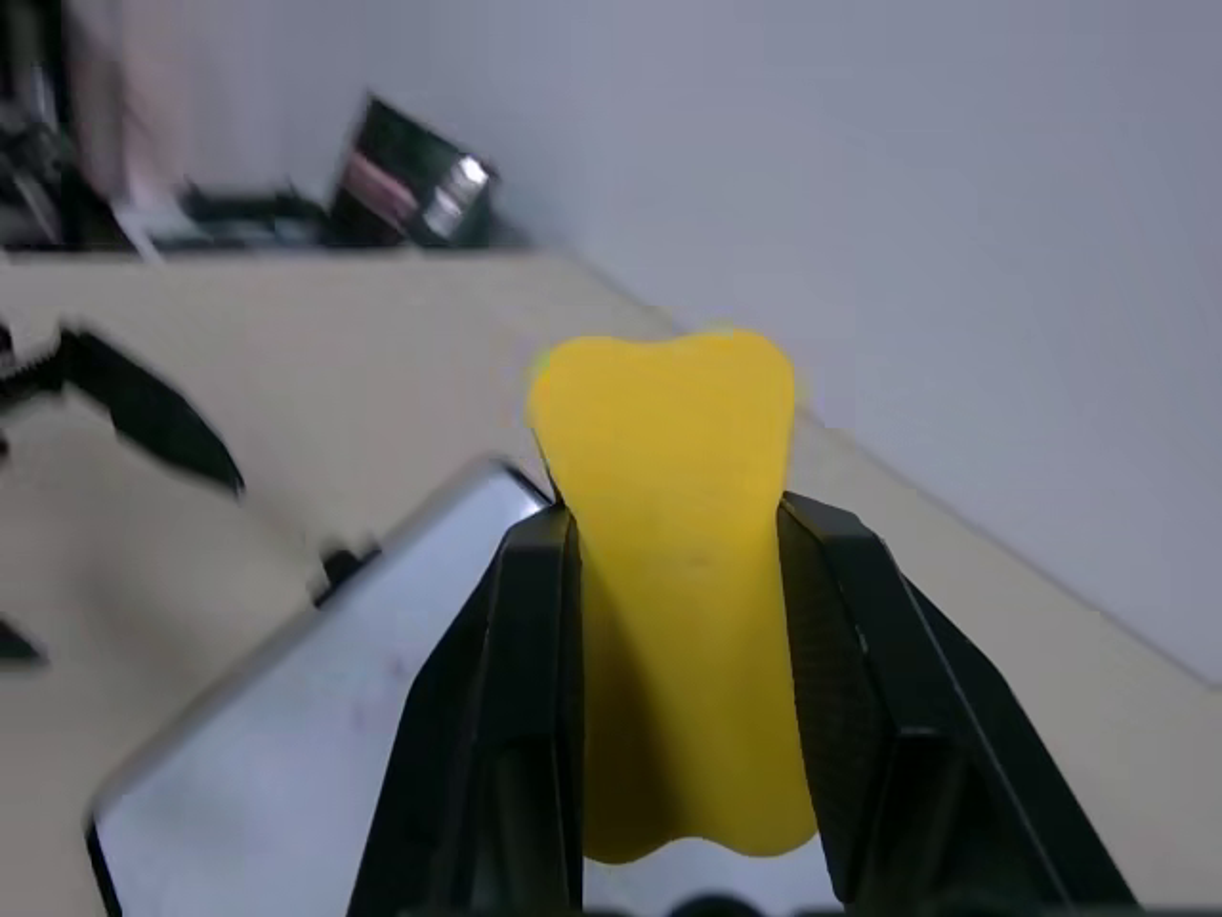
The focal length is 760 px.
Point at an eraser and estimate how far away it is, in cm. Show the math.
Position in the image: (673, 593)
Edge pixels: (658, 341), (683, 837)
Apparent span = sqrt((683 - 658)^2 + (837 - 341)^2) = 497 px
True span ≈ 6.1 cm
Depth = focal length * true span / apparent span = 760 * 6.1 / 497 = 9.3 cm
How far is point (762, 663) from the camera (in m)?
0.090
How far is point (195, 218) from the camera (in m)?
0.999
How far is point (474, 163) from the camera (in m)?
0.840
